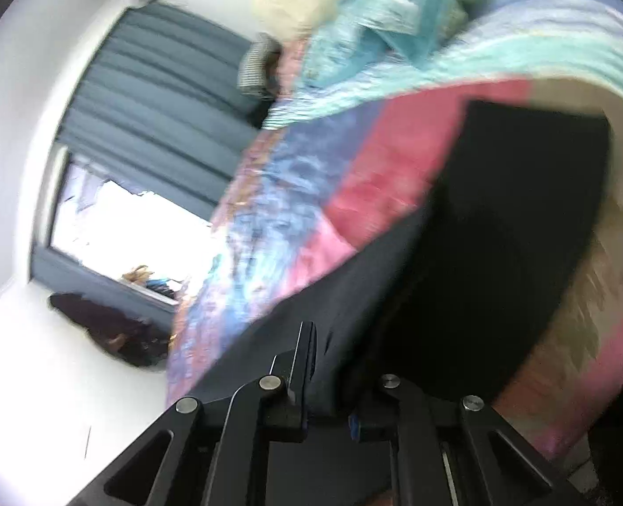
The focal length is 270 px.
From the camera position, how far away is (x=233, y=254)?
0.705 meters

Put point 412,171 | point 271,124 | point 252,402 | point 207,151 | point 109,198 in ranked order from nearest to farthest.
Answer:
point 252,402
point 412,171
point 271,124
point 207,151
point 109,198

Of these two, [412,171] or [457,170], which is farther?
[412,171]

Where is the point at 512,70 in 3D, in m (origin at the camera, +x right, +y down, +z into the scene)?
(0.176, -0.167, 0.148)

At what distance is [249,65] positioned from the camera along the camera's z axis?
66.59 inches

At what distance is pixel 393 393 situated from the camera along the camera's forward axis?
0.069 m

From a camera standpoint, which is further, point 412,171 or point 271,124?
point 271,124

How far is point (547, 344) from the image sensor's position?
0.088 meters

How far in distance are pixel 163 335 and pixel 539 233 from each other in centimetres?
275.5

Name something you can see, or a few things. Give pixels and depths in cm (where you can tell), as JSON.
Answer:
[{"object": "bright window", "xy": [123, 216]}, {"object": "black pants", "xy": [499, 238], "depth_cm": 12.3}, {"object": "dark bag", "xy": [110, 331], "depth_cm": 187.5}, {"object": "bedspread", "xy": [381, 175], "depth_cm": 27.0}]

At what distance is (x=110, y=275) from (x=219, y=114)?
2.361 m

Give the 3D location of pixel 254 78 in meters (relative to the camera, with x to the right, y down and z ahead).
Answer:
(-0.455, -1.347, 1.745)

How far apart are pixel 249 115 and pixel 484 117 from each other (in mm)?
2345

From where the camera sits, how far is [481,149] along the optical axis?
13.8 cm

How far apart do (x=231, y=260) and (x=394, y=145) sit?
53.2cm

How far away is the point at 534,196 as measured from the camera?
0.349 feet

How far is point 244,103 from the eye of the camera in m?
2.096

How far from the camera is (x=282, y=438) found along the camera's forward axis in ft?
0.205
